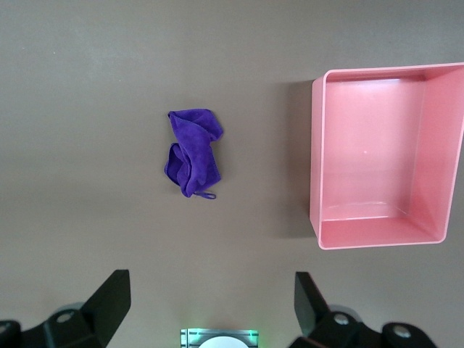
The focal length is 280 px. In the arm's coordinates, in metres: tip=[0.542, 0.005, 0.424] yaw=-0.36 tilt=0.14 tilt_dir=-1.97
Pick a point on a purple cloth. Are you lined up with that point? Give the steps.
Purple cloth: at (191, 167)
Going straight down, the gripper lands at: (227, 152)
Offset right in the picture ≈ -0.067 m
Offset up in the picture ≈ -0.017 m
Picture right, in the arm's axes = (cos(yaw), sin(yaw)) = (cos(-0.36), sin(-0.36)) = (0.936, -0.352)
Picture up, in the arm's axes = (-sin(yaw), cos(yaw)) = (0.352, 0.936)
Move = offset right × picture right + offset up × picture up = -0.067 × (0.936, -0.352) + (-0.017) × (0.352, 0.936) = (-0.069, 0.008) m
New position = tip + move = (0.542, 0.005) + (-0.069, 0.008) = (0.473, 0.013) m
Distance to move = √((-0.069)² + 0.008²) = 0.069 m
Lined up (within 0.02 m)? 0.069 ≥ 0.02, so no
